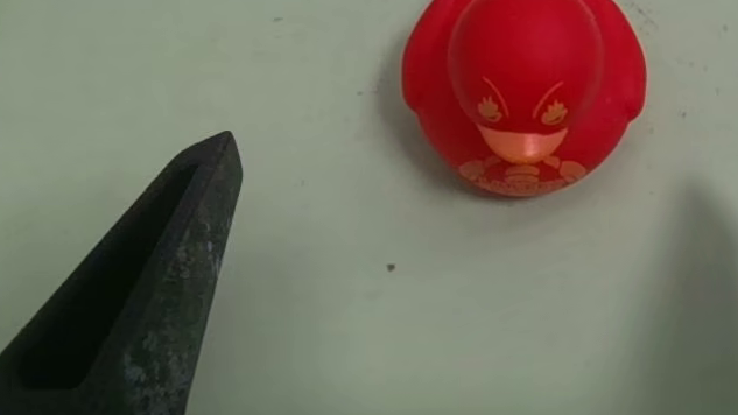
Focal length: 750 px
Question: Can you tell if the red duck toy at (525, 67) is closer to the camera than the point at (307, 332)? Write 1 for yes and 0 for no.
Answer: 1

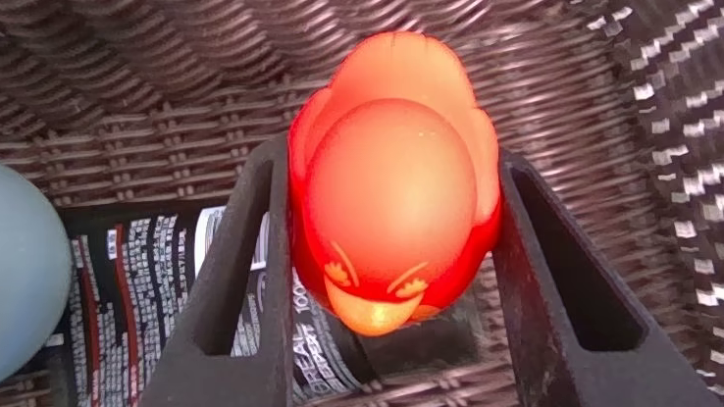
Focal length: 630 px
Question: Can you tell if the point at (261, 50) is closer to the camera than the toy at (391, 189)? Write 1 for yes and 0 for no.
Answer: 0

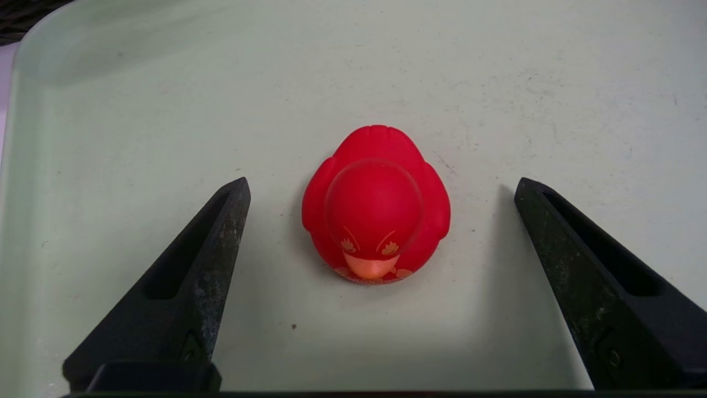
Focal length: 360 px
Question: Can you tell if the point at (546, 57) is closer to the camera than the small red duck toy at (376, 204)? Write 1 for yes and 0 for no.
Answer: 0

